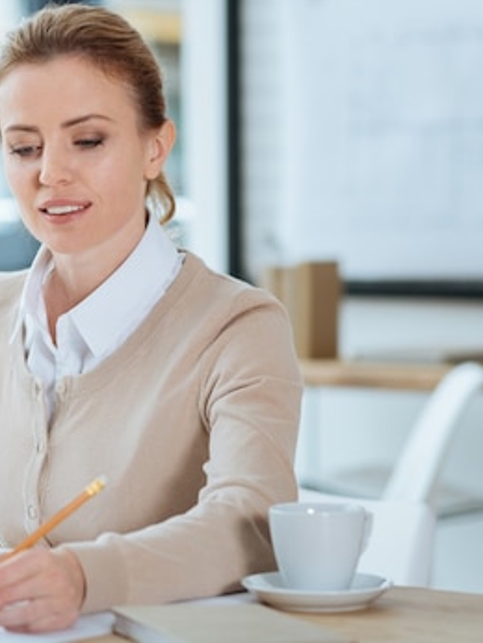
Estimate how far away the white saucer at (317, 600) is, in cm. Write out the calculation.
Opposite edges: (242, 584), (391, 584)
Actual size ≈ 13.3 cm
Apparent size = 391 - 242 = 149 px
Focal length ≈ 1890 px
Distance = focal length × actual size / apparent size = 1890 × 13.3 / 149 = 168.7 cm
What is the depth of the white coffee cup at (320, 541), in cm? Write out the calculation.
Opposite edges: (268, 523), (372, 523)
Actual size ≈ 9.3 cm
Apparent size = 372 - 268 = 104 px
Distance = focal length × actual size / apparent size = 1890 × 9.3 / 104 = 169.0 cm
